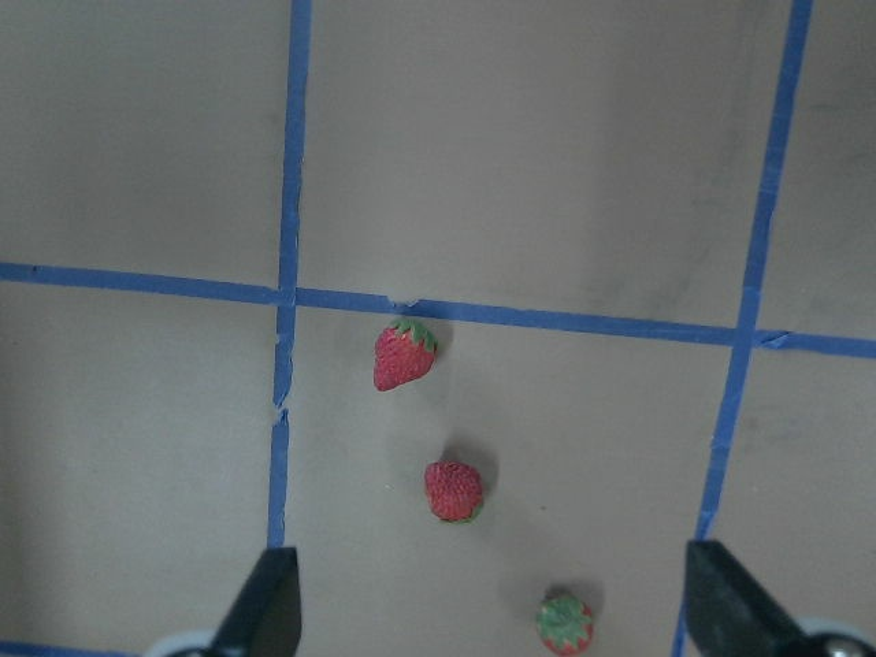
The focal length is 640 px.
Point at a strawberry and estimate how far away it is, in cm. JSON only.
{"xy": [405, 348], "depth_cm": 31.4}
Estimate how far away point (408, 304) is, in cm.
33.9
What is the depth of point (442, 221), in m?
0.329
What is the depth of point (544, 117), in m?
0.317
